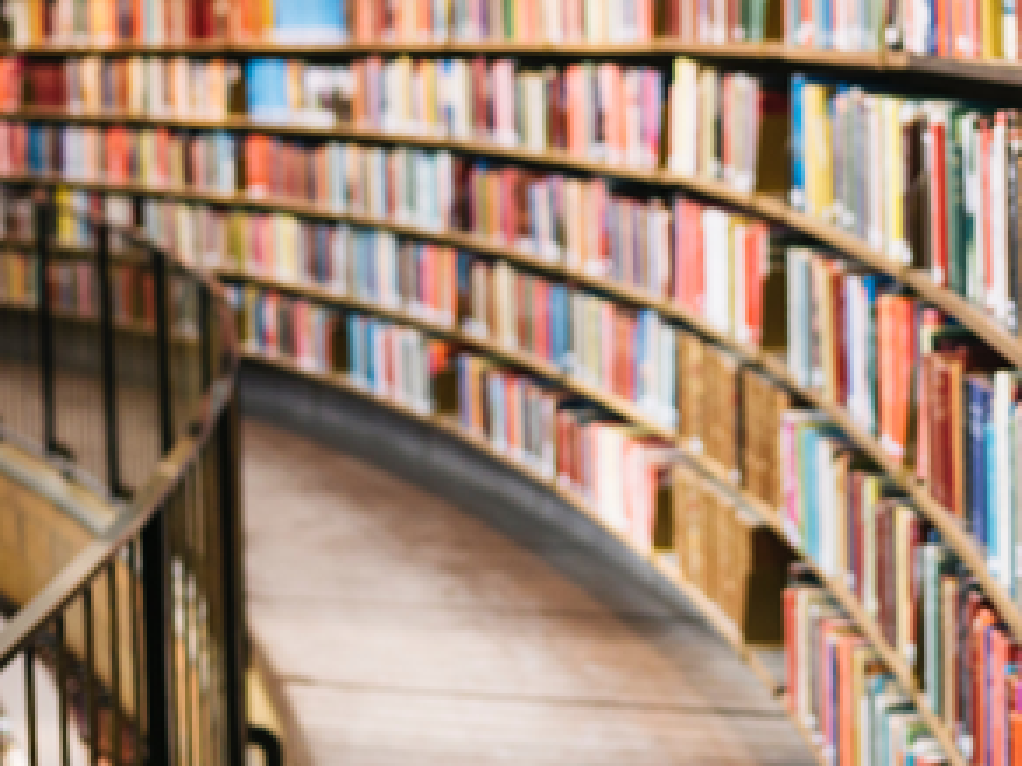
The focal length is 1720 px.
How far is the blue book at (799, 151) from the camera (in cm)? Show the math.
Edge pixels: (798, 74), (798, 209)
True size ≈ 28.0 cm
Apparent size = 209 - 74 = 135 px
Depth = focal length * true size / apparent size = 1720 * 28.0 / 135 = 356.7 cm
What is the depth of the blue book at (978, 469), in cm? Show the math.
Edge pixels: (979, 372), (979, 542)
True size ≈ 23.8 cm
Apparent size = 542 - 372 = 170 px
Depth = focal length * true size / apparent size = 1720 * 23.8 / 170 = 240.8 cm
